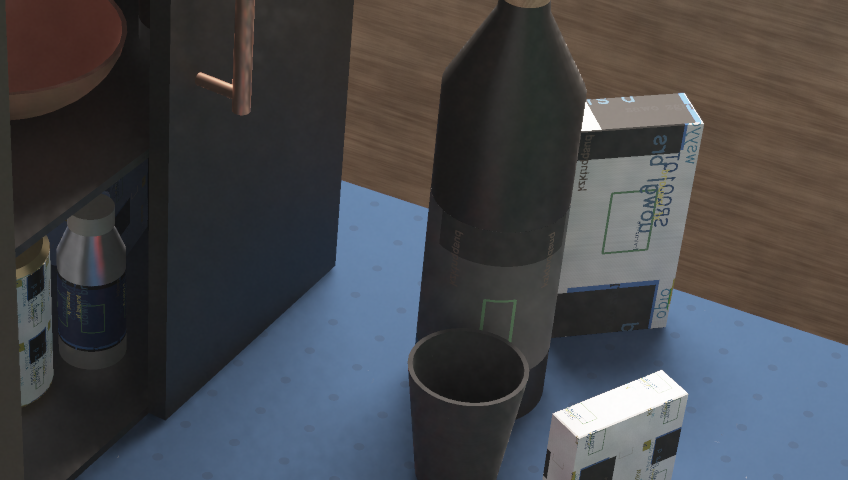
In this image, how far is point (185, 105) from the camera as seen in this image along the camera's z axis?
4.069ft

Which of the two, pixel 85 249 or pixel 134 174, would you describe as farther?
pixel 134 174

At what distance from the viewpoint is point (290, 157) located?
138.6cm

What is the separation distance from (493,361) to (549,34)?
21.4 cm

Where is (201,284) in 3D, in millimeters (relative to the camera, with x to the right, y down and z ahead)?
(-139, 28, 1340)

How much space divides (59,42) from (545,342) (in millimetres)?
362

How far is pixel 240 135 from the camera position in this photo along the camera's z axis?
1314mm

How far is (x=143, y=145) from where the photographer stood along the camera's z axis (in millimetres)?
1254

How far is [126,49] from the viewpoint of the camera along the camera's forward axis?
1.338 meters

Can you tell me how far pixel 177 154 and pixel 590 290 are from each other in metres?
0.336

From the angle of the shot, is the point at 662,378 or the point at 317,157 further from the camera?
the point at 317,157

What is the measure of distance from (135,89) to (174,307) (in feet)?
0.447

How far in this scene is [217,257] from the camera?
134.6 centimetres

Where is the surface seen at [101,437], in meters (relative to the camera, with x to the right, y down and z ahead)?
(-0.202, 0.124, 1.342)

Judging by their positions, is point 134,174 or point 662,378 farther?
point 134,174

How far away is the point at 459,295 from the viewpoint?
1.334 meters

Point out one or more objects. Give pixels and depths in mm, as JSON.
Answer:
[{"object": "box", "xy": [627, 214], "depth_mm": 1419}]

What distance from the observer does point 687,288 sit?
1.861m
